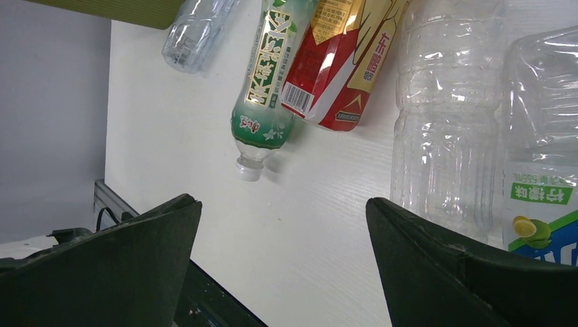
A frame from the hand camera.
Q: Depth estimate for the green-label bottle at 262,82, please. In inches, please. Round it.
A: 11 inches.
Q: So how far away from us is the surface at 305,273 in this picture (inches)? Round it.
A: 13 inches.
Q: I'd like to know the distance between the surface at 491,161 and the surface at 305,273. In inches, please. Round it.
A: 9 inches.
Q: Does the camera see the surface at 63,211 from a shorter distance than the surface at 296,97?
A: No.
